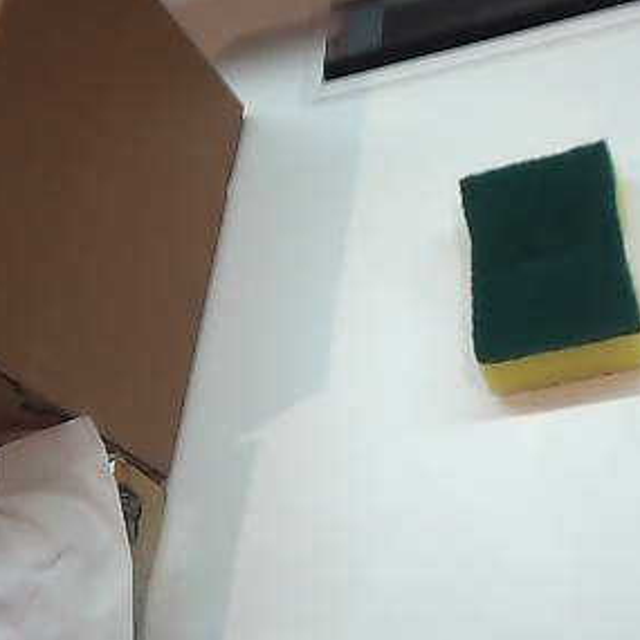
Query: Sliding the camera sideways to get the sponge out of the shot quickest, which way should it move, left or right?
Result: Left.
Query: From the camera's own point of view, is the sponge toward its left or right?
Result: Right.
